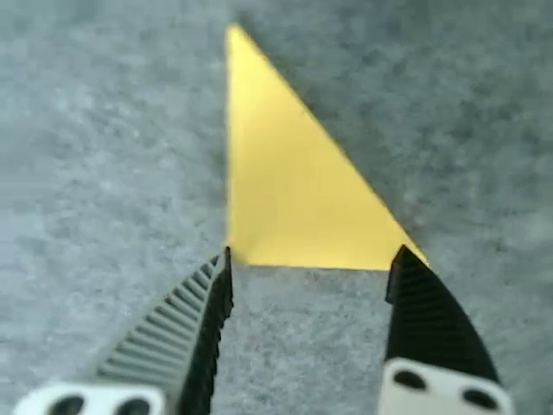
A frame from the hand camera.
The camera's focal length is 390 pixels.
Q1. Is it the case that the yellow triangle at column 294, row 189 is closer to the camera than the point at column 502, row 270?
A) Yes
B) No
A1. A

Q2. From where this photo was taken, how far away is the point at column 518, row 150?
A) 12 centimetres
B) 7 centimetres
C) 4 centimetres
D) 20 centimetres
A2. A

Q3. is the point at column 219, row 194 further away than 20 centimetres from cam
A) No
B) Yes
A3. A

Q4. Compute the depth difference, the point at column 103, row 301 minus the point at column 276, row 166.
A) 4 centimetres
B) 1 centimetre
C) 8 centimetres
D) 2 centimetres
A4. D

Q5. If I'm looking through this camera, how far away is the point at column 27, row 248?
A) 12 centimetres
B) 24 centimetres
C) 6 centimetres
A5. A

